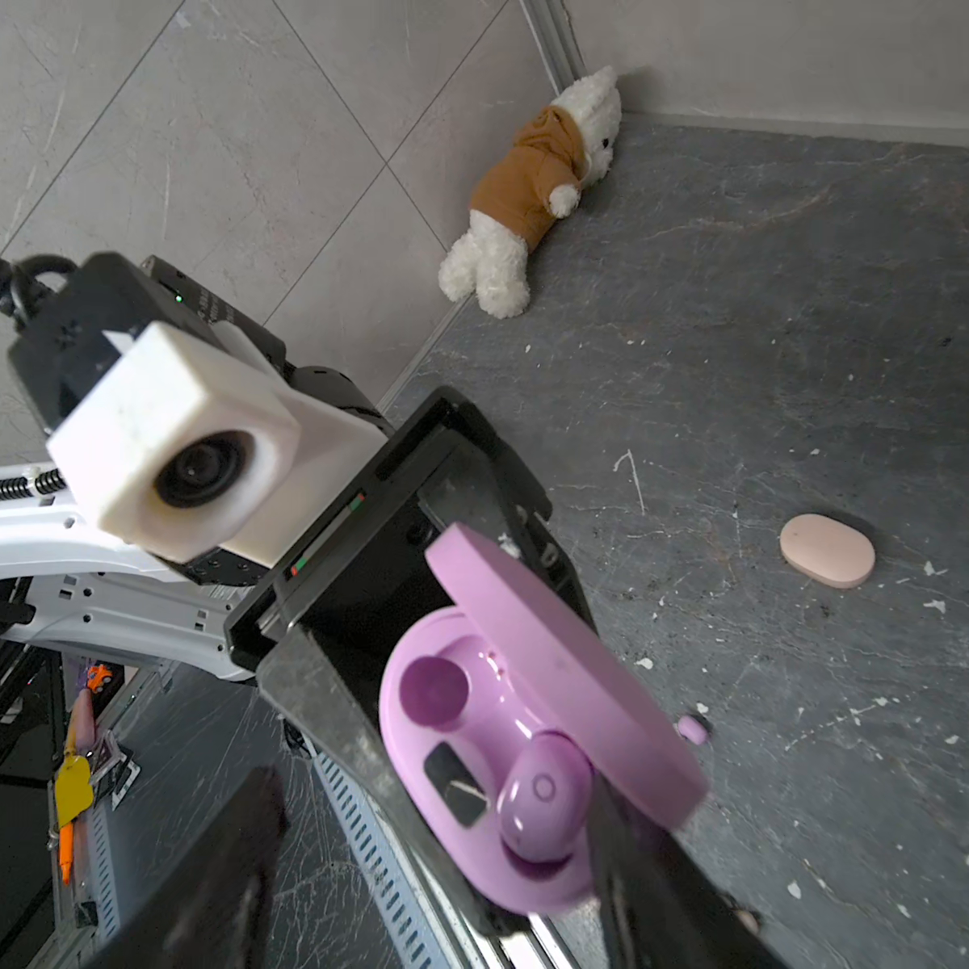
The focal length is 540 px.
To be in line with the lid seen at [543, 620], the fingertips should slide 0.7 in right.
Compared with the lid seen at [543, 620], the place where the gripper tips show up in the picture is lower.
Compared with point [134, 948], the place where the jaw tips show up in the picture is higher.
